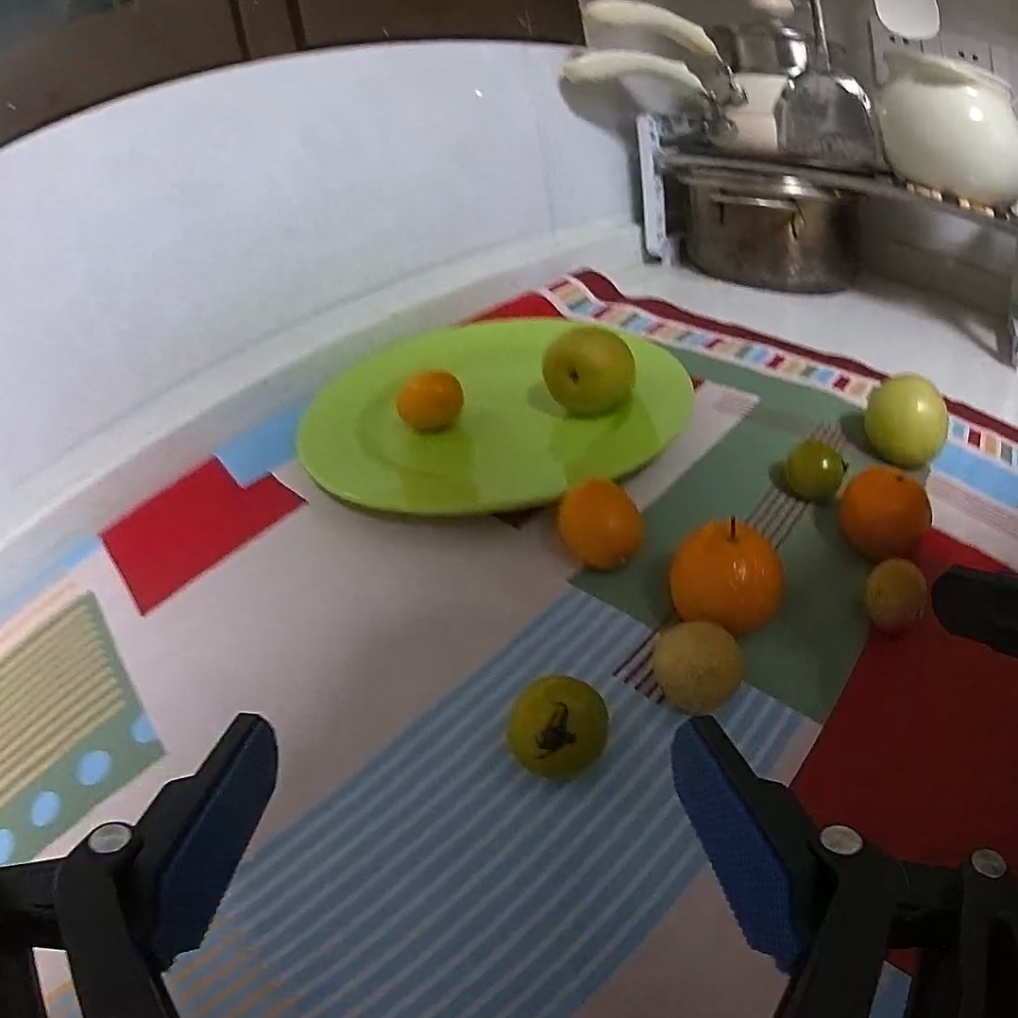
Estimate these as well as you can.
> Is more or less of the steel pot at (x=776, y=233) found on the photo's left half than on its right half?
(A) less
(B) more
A
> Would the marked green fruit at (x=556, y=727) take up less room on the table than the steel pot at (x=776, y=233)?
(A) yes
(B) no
A
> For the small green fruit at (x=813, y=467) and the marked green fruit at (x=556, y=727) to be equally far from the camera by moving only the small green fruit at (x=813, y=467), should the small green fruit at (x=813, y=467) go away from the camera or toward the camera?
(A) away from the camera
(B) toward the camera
B
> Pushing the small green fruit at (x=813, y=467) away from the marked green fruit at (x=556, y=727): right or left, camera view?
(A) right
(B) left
A
